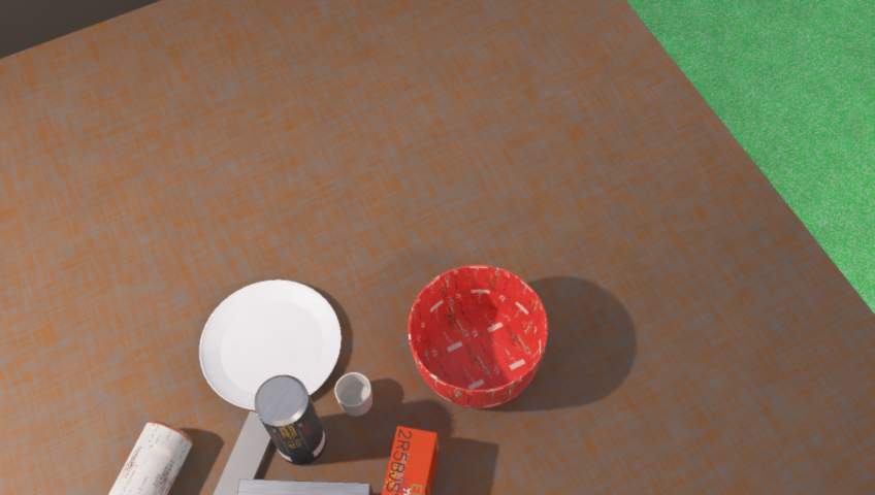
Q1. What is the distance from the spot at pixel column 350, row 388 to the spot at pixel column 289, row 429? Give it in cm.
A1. 14.5 centimetres

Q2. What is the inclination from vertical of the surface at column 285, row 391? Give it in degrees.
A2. 90 deg

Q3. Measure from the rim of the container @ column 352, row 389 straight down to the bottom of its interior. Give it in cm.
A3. 2.6 centimetres

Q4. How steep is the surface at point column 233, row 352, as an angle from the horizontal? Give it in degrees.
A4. 0 deg

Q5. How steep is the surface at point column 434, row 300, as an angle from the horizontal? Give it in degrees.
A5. 84 deg

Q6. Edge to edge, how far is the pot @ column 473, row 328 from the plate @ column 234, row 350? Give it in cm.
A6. 8.7 centimetres

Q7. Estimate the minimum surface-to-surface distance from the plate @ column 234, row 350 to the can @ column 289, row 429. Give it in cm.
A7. 1.4 centimetres

